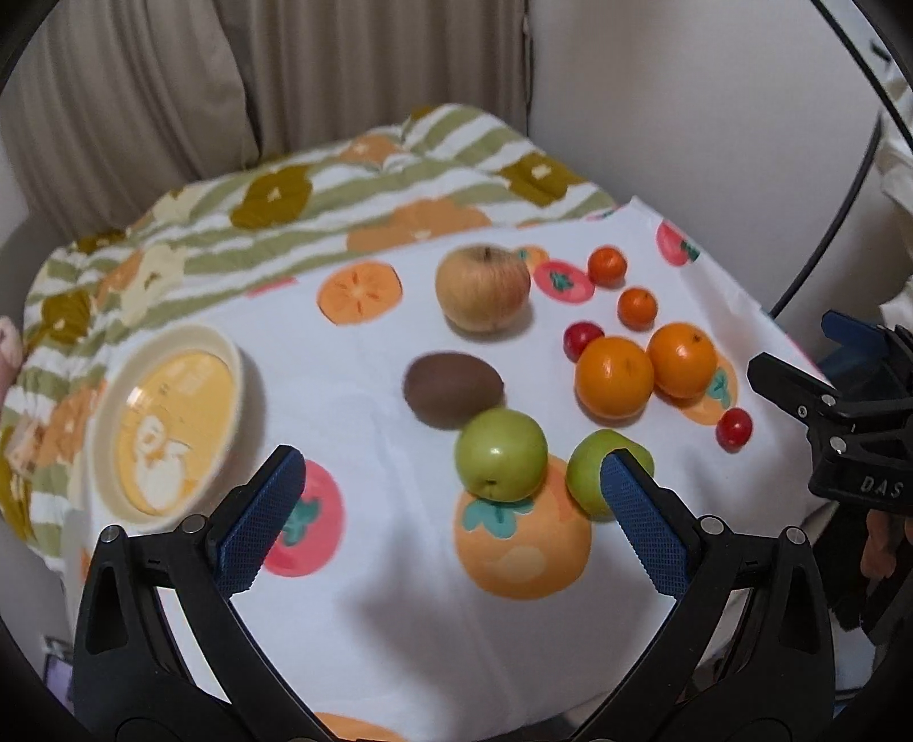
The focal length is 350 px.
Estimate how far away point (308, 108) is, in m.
0.934
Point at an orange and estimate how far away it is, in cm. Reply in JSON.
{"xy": [613, 377], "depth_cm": 20.6}
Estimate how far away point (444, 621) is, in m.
0.157
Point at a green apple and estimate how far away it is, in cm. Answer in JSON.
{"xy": [502, 449], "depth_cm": 17.8}
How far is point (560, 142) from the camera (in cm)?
108.2
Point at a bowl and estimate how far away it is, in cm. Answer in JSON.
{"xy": [169, 413], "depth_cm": 23.4}
